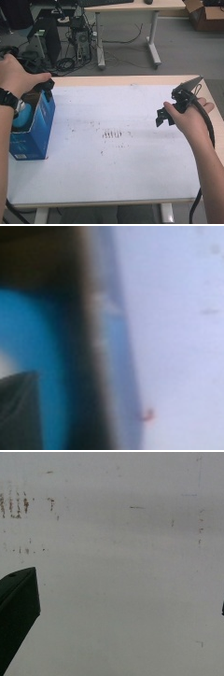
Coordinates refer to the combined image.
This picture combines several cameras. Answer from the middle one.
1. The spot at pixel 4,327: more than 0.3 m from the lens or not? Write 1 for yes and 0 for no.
0
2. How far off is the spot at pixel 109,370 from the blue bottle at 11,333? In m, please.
About 0.040 m
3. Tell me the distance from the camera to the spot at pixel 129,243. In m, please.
About 0.309 m
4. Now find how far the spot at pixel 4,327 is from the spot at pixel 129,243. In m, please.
About 0.174 m
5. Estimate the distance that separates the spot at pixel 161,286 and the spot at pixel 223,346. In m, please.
About 0.067 m
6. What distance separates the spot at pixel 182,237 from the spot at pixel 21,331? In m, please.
About 0.185 m
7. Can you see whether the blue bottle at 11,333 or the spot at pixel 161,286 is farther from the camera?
The spot at pixel 161,286
